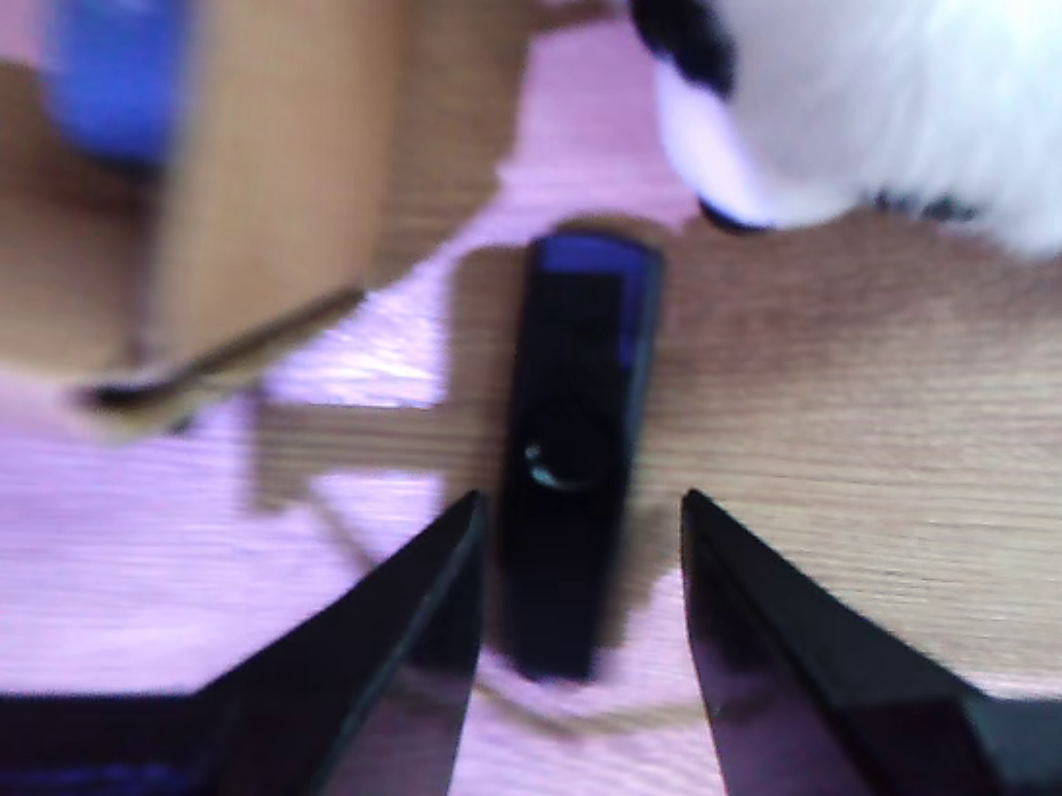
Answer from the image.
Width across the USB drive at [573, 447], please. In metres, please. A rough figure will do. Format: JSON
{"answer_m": 0.02}
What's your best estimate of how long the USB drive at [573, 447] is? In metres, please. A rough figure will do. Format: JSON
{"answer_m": 0.07}
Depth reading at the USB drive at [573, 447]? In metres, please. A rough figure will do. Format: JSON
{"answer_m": 0.13}
